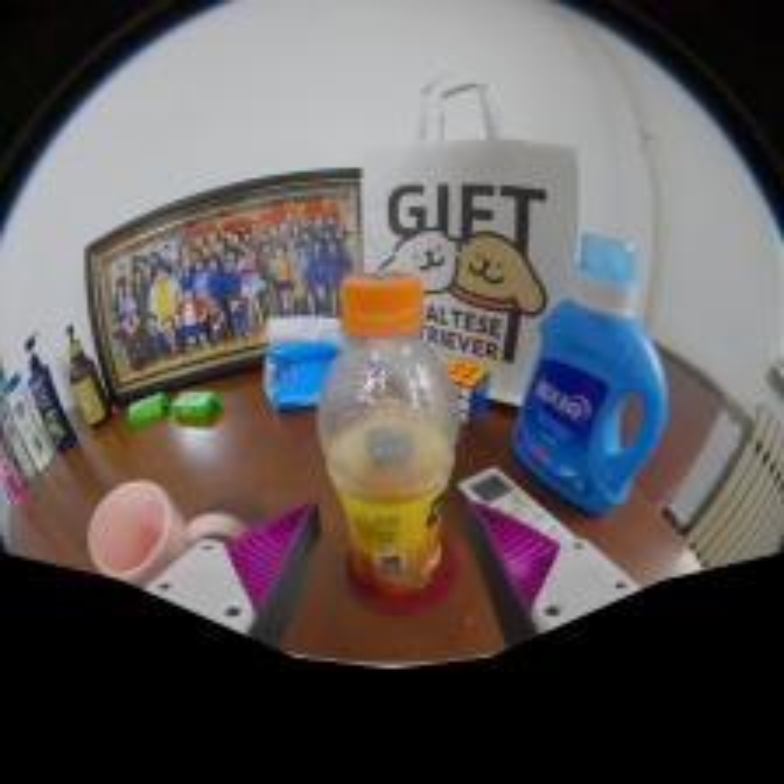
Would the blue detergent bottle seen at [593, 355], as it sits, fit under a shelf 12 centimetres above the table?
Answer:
no
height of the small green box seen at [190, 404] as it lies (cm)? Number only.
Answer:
2.0
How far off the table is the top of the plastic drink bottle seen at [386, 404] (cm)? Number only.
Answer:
21.7
